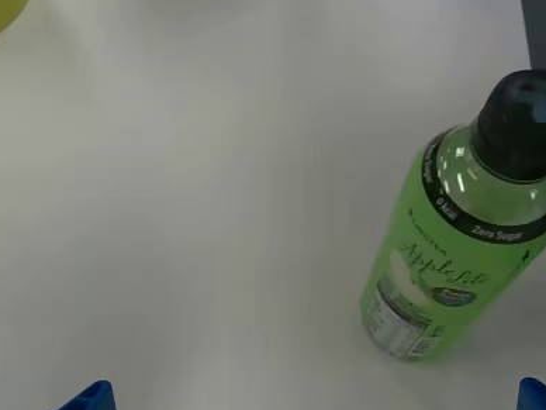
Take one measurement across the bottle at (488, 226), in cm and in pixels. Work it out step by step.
Actual size ≈ 6.0 cm
Opposite edges: (416, 158), (527, 264)
Size in pixels = √((527 − 416)² + (264 − 158)²) = 153 px
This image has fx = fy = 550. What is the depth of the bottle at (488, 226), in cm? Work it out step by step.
Depth = focal length × actual size ÷ size in pixels = 550 × 6.0 ÷ 153 = 21.6 cm
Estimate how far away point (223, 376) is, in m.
0.334
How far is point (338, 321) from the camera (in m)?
0.356
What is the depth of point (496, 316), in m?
0.367
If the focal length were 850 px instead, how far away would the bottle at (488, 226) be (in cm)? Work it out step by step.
Depth = focal length × actual size ÷ size in pixels = 850 × 6.0 ÷ 153 = 33.3 cm
